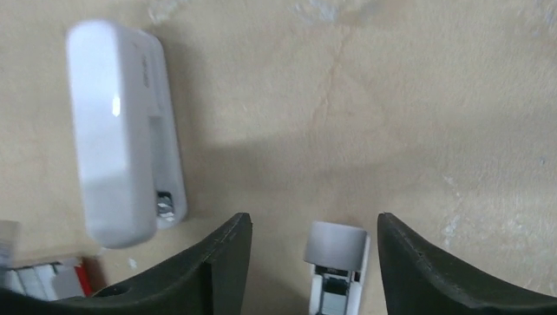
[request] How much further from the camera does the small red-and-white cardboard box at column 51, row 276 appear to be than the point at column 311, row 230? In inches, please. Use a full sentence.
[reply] Seen from the camera, the small red-and-white cardboard box at column 51, row 276 lies further off than the point at column 311, row 230 by about 1.8 in.
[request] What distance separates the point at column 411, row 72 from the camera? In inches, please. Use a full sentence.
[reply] The point at column 411, row 72 has a depth from the camera of 7.2 in.
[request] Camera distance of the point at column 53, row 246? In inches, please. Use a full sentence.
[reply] From the viewpoint of this photo, the point at column 53, row 246 is 9.8 in away.
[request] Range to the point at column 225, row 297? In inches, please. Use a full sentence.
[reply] The point at column 225, row 297 has a depth from the camera of 4.2 in.
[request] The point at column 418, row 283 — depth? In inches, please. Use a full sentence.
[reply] Seen from the camera, the point at column 418, row 283 lies at a depth of 3.3 in.
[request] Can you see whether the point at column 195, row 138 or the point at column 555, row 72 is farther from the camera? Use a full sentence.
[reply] Of the point at column 195, row 138 and the point at column 555, row 72, the one with the larger depth is the point at column 195, row 138.
